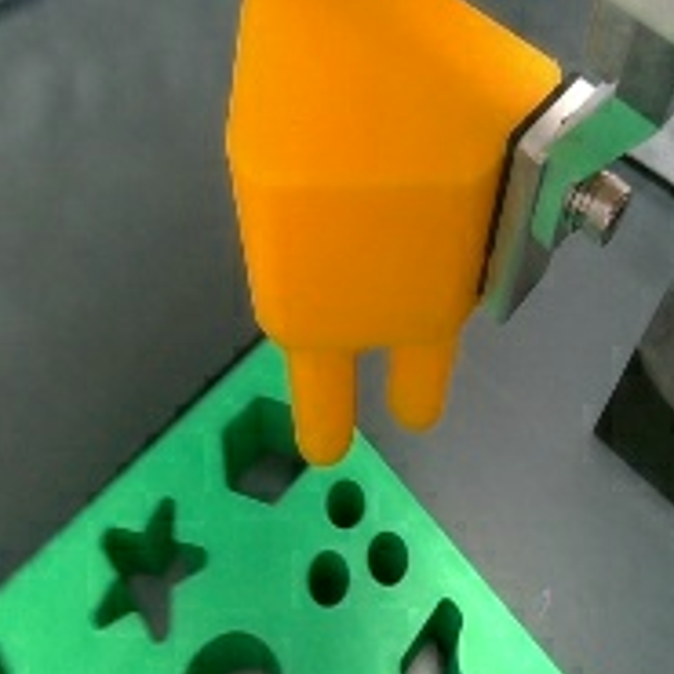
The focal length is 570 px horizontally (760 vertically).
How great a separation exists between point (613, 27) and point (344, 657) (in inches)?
9.82

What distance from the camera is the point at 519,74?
0.377ft

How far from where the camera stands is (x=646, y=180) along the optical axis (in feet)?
1.691

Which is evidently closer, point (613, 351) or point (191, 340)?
point (191, 340)

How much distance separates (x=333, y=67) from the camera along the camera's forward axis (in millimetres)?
115

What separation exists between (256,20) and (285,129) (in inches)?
1.13

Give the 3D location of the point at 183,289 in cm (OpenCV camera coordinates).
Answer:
(-10.3, -2.4, 39.0)

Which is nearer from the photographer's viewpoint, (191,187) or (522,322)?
(191,187)

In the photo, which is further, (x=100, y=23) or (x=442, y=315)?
(x=100, y=23)

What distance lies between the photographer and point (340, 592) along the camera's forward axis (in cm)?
32.2

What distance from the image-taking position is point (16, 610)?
0.951ft

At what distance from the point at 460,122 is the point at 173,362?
12.39 inches

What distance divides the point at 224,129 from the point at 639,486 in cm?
33.8

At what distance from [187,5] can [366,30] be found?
1.009ft

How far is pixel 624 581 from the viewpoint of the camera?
347 millimetres

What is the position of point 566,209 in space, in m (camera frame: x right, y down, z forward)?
(0.043, -0.018, 0.105)

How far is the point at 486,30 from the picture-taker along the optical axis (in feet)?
0.398

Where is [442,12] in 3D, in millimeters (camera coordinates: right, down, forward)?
(24, -55, 124)

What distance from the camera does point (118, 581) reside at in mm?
302

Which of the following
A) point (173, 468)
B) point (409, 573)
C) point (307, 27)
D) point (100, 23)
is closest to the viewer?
point (307, 27)

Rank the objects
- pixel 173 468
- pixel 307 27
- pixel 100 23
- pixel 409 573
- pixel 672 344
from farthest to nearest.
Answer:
pixel 672 344 → pixel 100 23 → pixel 173 468 → pixel 409 573 → pixel 307 27

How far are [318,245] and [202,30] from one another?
326 millimetres

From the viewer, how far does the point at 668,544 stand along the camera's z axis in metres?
0.357
